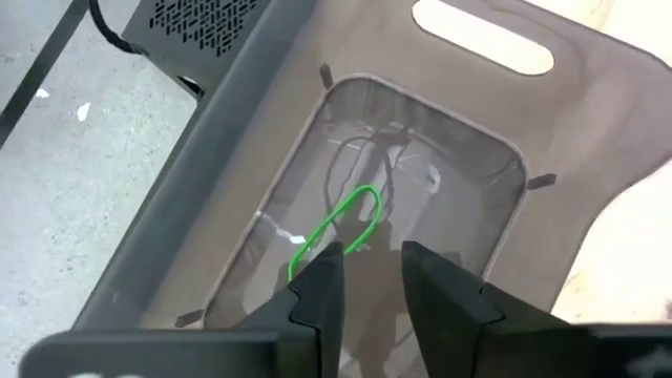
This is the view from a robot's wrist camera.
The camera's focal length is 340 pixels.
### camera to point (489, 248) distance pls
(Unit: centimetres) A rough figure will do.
18 cm

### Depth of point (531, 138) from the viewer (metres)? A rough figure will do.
0.18 m

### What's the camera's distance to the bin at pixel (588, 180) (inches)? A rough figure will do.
7 in

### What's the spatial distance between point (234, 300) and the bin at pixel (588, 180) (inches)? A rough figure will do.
8 in

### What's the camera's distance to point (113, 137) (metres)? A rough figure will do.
1.11 m

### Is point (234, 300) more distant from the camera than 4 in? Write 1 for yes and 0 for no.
1

